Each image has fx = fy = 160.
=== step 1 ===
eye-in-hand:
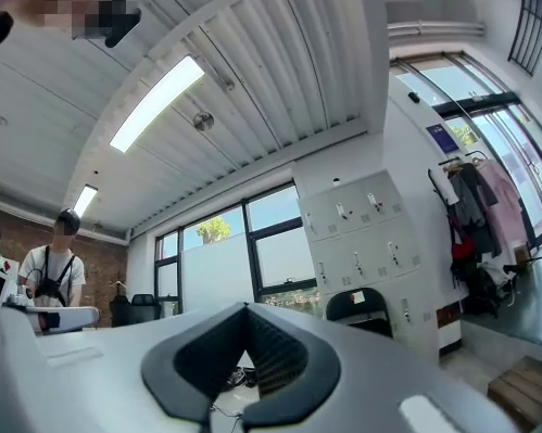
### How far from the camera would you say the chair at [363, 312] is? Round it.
About 1.0 meters from the camera.

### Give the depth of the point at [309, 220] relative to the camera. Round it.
About 1.5 meters from the camera.

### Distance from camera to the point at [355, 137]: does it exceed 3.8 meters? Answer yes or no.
no

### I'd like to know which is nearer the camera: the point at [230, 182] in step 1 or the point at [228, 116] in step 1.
The point at [228, 116] in step 1.

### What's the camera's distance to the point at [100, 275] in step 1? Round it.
Maybe 2.5 meters.

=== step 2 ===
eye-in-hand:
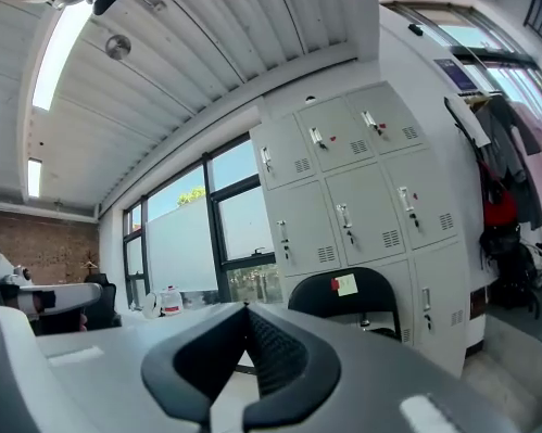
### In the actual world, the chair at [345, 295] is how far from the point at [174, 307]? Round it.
About 2.0 meters.

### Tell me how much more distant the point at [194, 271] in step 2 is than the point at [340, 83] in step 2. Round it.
About 0.6 meters.

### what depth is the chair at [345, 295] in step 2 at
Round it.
Maybe 0.6 meters.

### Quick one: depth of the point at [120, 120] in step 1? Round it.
Its depth is about 1.2 meters.

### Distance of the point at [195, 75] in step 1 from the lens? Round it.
Somewhere near 0.9 meters.

